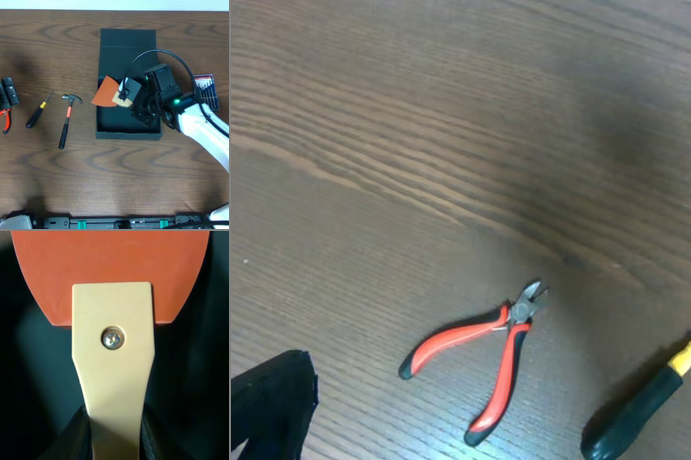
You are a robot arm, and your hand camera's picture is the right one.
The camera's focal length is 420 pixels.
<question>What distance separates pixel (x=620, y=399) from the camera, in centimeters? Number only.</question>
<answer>25.6</answer>
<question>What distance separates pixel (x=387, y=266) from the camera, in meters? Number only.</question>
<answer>0.306</answer>
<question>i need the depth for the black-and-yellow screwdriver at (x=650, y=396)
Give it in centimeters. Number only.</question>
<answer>24.4</answer>
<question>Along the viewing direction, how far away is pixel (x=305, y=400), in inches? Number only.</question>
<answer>3.9</answer>
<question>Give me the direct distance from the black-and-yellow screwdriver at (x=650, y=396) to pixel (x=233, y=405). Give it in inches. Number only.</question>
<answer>9.5</answer>
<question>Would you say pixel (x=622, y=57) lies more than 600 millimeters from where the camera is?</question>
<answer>No</answer>
